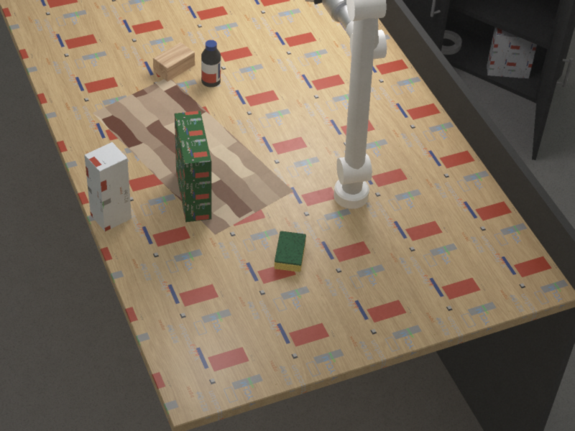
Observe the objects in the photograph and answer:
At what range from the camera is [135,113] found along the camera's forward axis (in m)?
3.19

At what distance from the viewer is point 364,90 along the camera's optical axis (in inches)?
109.07

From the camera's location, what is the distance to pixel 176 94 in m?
3.24

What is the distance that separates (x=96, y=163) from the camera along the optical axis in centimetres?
277.6

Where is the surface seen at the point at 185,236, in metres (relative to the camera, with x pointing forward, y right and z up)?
(2.908, -0.237, -0.049)

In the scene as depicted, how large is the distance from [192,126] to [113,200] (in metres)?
0.25

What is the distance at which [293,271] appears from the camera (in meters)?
2.85

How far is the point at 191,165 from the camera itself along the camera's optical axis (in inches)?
110.36

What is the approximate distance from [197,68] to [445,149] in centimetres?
69.8

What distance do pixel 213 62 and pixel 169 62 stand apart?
0.13 m

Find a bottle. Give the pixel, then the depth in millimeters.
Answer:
(210,65), 3212 millimeters

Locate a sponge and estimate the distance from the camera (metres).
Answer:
(290, 251), 2.852 metres

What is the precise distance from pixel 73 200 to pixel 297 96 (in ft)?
3.70

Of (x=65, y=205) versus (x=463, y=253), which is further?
(x=65, y=205)

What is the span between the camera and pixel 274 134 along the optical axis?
3156mm

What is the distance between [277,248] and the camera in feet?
9.37

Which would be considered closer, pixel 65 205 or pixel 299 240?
pixel 299 240

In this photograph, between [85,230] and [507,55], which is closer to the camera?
[85,230]

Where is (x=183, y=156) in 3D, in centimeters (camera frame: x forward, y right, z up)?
(281.0, -23.4, 13.2)
